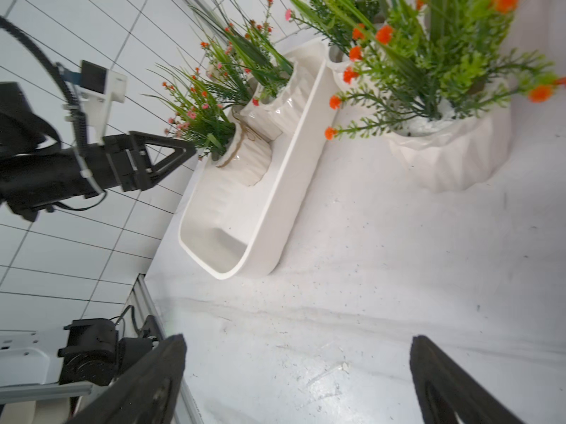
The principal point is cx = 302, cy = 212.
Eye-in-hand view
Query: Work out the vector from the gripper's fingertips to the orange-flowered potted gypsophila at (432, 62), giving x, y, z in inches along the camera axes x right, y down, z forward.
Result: (3.1, -5.1, 1.6)
